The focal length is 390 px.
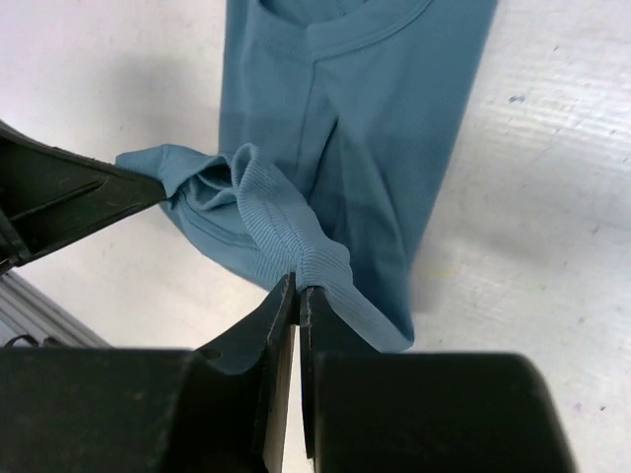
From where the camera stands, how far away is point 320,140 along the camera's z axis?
0.260 metres

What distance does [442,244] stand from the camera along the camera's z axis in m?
0.236

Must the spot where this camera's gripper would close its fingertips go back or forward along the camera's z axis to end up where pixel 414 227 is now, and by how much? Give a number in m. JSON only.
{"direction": "forward", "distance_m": 0.089}

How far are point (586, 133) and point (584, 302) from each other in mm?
87

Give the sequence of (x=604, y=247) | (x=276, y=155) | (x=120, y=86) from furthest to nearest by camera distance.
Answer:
(x=120, y=86) > (x=276, y=155) > (x=604, y=247)

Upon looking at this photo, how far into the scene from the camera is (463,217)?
226 millimetres

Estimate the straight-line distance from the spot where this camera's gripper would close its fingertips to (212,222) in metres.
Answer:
0.090

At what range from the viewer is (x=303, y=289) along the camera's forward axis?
0.427ft

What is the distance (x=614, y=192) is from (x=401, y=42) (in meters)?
0.137

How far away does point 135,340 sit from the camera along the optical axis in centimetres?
44.3

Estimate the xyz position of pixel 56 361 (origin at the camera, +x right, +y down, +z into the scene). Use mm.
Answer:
(-22, 10, 33)

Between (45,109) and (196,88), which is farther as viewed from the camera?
(45,109)

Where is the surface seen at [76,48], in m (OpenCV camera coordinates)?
(-0.252, -0.204, 0.402)

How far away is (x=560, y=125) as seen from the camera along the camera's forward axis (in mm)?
193

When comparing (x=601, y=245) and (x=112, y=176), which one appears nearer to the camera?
(x=601, y=245)

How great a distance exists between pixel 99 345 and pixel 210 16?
0.416 meters

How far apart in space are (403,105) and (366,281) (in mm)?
112

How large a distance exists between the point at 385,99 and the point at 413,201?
0.210 feet

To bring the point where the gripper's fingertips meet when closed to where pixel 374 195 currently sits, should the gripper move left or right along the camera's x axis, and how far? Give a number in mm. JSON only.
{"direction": "right", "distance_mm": 43}

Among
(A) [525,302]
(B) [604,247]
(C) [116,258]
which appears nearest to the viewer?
(B) [604,247]

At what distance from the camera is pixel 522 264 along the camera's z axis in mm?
214

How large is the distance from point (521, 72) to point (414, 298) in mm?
142

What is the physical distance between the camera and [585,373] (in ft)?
0.679

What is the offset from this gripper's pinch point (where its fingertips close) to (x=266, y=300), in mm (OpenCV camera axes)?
(-8, 1, -34)

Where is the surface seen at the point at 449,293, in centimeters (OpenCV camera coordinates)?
(8.3, 3.1, 23.9)

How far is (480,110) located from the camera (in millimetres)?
211

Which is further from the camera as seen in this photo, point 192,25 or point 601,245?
point 192,25
